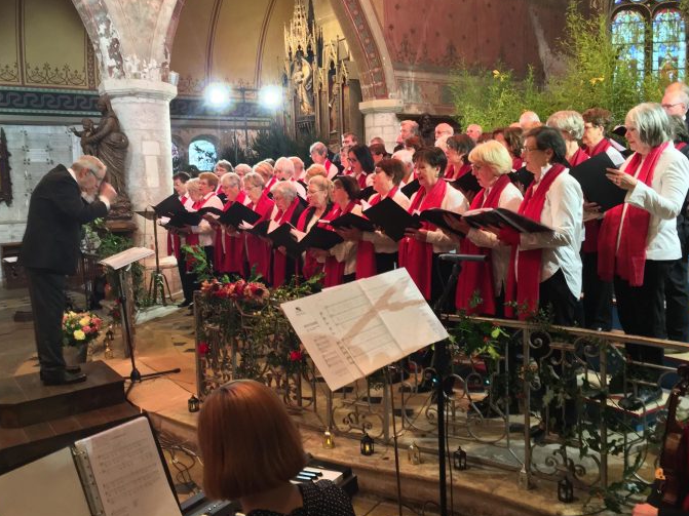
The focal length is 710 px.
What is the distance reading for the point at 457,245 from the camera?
4.71 m

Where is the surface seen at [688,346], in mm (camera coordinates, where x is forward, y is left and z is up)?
(2743, -1336, -343)

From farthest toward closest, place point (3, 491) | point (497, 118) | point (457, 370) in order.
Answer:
point (497, 118)
point (457, 370)
point (3, 491)

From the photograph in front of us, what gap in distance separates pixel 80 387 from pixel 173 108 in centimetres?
991

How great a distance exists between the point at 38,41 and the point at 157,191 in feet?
17.3

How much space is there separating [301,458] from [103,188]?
3.88 m

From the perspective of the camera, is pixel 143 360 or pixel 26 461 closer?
pixel 26 461

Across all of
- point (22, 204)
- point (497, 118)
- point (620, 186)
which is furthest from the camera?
point (22, 204)

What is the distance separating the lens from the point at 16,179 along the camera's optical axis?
12.8 meters

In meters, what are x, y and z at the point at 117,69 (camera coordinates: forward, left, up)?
(9.33, 2.98, 2.49)

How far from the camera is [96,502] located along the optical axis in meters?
2.42

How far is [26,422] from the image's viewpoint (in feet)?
16.3

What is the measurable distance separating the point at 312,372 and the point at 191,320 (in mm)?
4053

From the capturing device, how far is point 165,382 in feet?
18.9

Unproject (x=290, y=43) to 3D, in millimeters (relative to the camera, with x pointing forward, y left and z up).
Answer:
(14614, 1124, 4434)

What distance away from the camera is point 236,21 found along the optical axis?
1481 centimetres

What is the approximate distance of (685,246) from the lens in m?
4.89

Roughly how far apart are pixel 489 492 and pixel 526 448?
0.27 metres

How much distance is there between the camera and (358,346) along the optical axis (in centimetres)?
249

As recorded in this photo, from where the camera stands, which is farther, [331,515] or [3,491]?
[3,491]

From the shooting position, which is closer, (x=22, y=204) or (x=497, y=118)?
(x=497, y=118)

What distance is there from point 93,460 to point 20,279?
37.1 feet

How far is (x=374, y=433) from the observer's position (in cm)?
419
